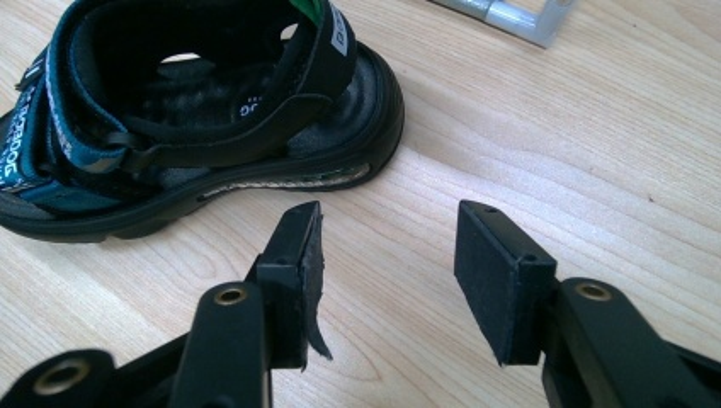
Query: The point at (x=167, y=364) vs the point at (x=352, y=215), which is nearer the lens?
Result: The point at (x=167, y=364)
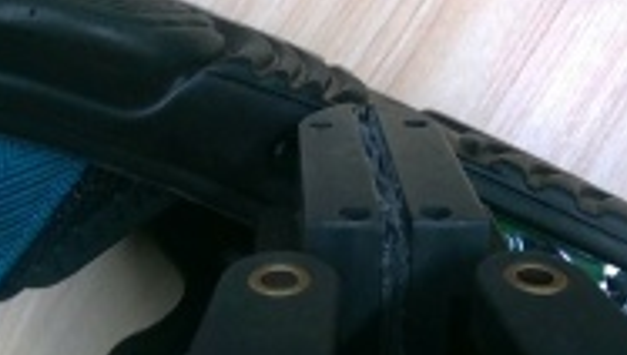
Query: The point at (x=608, y=323) vs the point at (x=481, y=48), which is nearer the lens?
Result: The point at (x=608, y=323)
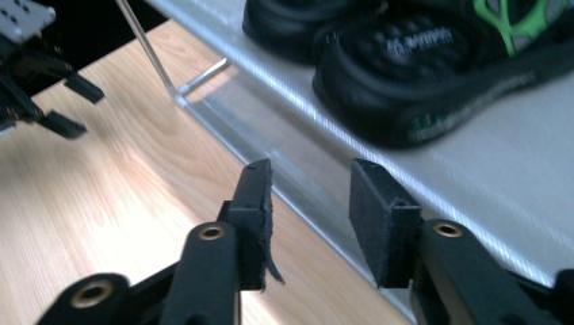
Query: The point at (x=444, y=210) vs the point at (x=176, y=237), which is nearer the lens?
Result: The point at (x=444, y=210)
